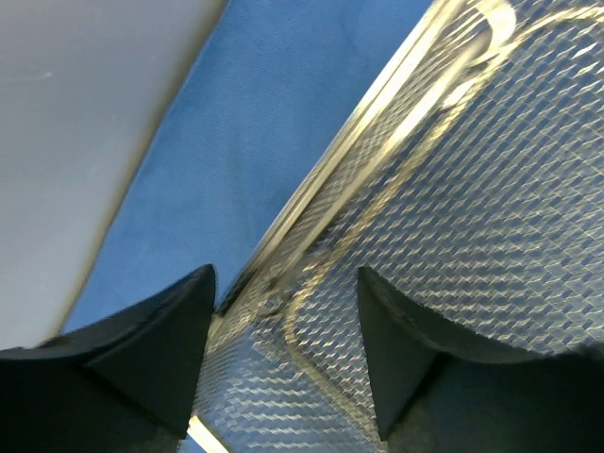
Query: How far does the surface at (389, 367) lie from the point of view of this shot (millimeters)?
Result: ~100mm.
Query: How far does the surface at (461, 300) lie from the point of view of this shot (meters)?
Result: ~0.175m.
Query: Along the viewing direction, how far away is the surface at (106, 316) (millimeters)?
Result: ~284mm.
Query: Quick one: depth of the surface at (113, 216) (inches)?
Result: ~10.5in.
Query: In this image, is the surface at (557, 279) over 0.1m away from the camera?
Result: Yes.
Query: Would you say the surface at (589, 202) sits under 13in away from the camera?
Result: Yes.
